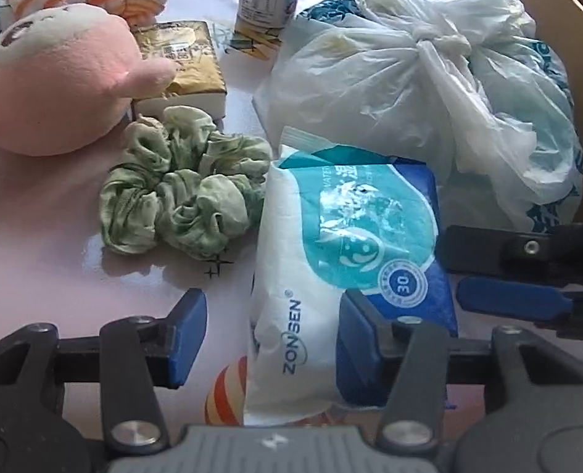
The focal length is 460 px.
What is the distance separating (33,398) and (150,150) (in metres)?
0.152

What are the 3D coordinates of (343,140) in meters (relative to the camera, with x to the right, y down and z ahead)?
(0.028, -0.050, 0.235)

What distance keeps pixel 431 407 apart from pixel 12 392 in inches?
2.76

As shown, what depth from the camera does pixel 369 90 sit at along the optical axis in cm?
23.1

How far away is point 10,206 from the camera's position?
20.3 cm

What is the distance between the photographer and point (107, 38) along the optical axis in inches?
7.71

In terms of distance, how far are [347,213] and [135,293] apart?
0.100 metres

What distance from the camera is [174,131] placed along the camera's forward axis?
0.687 feet

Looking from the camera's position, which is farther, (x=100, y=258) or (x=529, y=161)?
(x=529, y=161)

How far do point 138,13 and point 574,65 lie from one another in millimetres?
327

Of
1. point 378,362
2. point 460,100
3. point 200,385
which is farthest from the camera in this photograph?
point 460,100

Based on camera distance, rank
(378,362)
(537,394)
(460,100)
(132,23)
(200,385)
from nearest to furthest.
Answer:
(537,394), (378,362), (200,385), (460,100), (132,23)

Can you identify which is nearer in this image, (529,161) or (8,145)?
(8,145)

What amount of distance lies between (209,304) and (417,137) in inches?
5.26

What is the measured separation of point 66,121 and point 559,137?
10.68 inches

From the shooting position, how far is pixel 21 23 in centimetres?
18.6

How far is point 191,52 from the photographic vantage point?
26.2 cm

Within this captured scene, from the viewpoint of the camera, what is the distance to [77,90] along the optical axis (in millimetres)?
189

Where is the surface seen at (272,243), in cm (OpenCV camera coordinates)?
(-0.7, 0.2, 16.7)

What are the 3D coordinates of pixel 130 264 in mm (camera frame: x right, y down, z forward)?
(-74, 14, 203)

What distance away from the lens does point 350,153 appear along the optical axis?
0.725 ft

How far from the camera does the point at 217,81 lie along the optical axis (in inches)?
10.02

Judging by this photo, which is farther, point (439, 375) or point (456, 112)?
point (456, 112)
